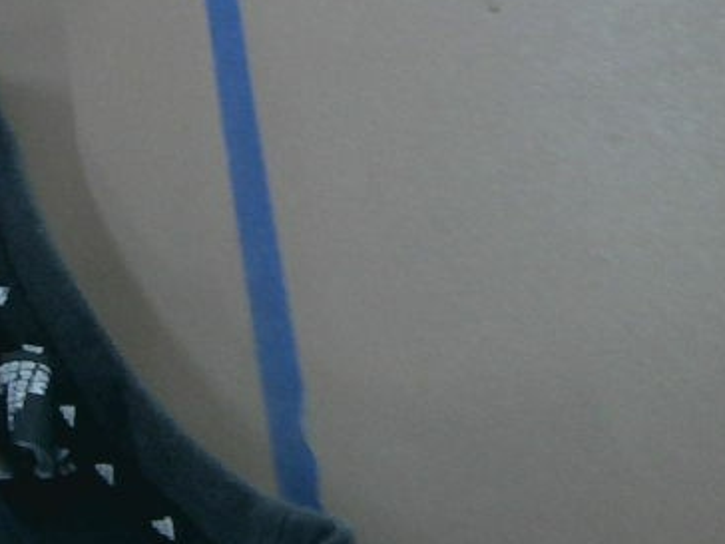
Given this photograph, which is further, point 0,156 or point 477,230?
point 0,156

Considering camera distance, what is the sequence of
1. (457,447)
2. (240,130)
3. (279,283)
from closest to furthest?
(457,447) → (279,283) → (240,130)

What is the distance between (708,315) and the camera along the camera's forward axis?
20.9cm

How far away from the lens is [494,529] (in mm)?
198

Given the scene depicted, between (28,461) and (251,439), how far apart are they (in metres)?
0.05

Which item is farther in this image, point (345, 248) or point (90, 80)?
point (90, 80)

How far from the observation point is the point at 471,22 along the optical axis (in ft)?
0.82

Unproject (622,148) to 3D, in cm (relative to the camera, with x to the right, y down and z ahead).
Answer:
(6.2, -3.0, 22.8)

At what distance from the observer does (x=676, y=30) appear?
9.38 inches

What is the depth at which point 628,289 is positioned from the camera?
0.703ft

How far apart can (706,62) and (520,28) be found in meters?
0.05

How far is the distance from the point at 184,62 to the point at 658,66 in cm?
12.8

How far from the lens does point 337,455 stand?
0.689 feet

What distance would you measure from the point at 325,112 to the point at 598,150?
0.07m

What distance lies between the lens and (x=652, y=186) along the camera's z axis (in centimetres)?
22.3

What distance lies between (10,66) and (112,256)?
3.14 inches

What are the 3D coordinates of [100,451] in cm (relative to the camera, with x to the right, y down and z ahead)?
(-6.0, 4.1, 20.8)

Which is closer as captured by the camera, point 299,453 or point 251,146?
point 299,453

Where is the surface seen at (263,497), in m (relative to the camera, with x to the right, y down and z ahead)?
(-0.021, 0.047, 0.194)

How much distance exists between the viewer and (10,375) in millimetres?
215

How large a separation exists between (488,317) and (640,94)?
2.71 inches

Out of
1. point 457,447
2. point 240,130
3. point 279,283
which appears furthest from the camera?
point 240,130

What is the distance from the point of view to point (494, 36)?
0.25 meters
